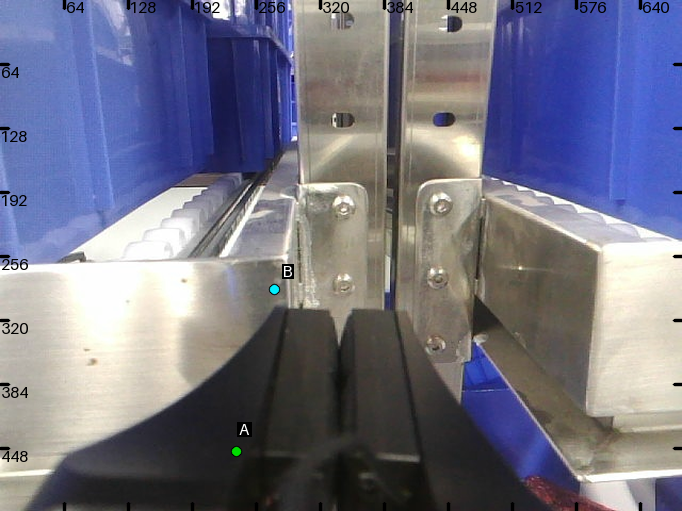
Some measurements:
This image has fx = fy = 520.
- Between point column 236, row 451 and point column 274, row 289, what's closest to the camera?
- point column 236, row 451
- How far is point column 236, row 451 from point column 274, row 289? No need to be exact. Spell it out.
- twelve centimetres
